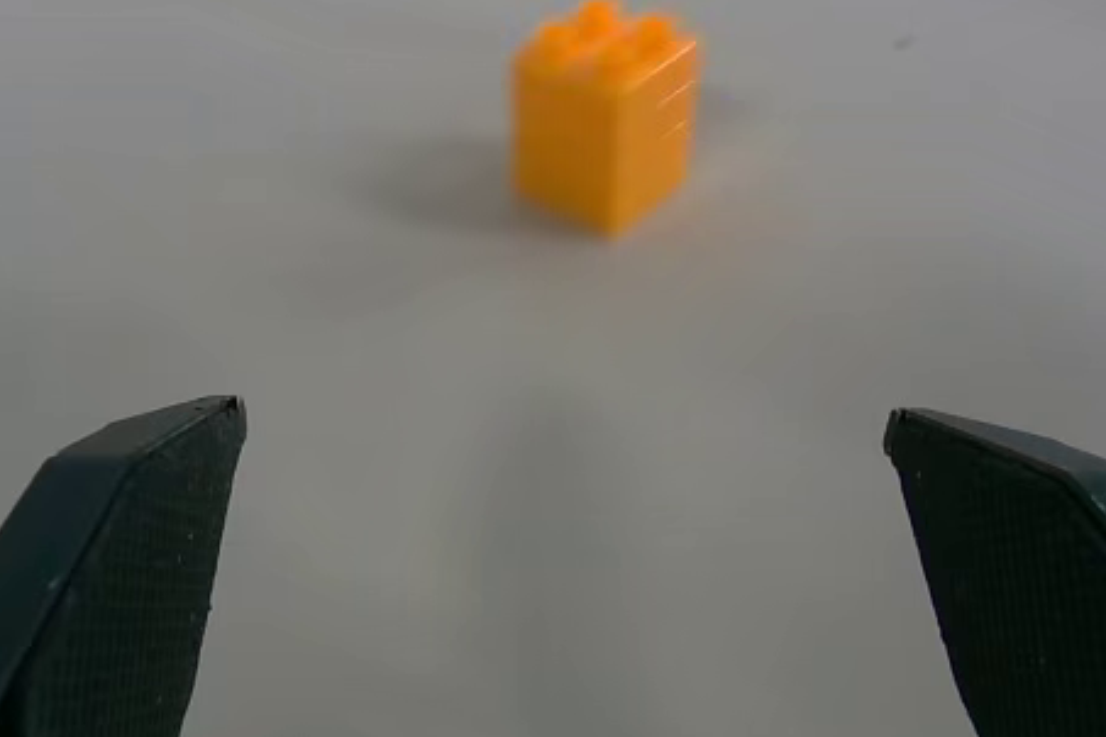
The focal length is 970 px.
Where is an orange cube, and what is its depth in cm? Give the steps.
Pixel: (604, 113)
Edges: (512, 101), (690, 130)
Apparent size = √((690 - 512)² + (130 - 101)²) = 180 px
Actual size ≈ 4.2 cm
Distance from the camera = focal length · actual size / apparent size = 970 · 4.2 / 180 = 22.6 cm
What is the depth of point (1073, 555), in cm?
7.1
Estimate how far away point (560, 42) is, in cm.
21.8
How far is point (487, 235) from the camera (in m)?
0.23
